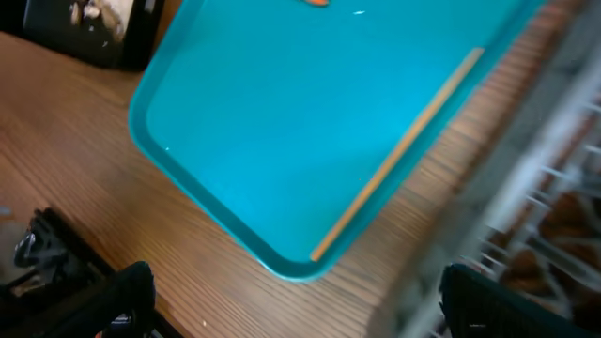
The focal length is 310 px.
Question: Check the distance from my fingertips to the dish rack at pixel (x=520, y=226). Roughly is fine.
Answer: 225 millimetres

